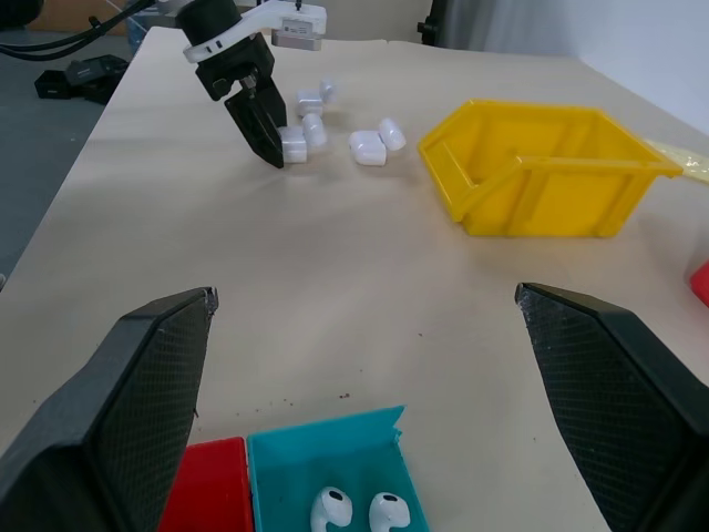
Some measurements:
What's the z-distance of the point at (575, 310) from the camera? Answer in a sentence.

Measured from the camera, the point at (575, 310) is 0.079 meters away.

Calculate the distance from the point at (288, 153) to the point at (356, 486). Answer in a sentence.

The vector from the point at (288, 153) to the point at (356, 486) has a length of 0.297 meters.

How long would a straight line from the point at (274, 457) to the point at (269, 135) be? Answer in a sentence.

Between the point at (274, 457) and the point at (269, 135), the distance is 0.274 meters.

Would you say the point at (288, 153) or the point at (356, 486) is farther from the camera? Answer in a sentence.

Given the point at (288, 153) and the point at (356, 486), the farther one from the lens is the point at (288, 153).

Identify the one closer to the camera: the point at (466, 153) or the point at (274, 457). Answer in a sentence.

Between the point at (274, 457) and the point at (466, 153), the nearer to the camera turns out to be the point at (274, 457).

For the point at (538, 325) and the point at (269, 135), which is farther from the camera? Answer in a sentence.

Looking at the point at (538, 325) and the point at (269, 135), the one further back is the point at (269, 135).

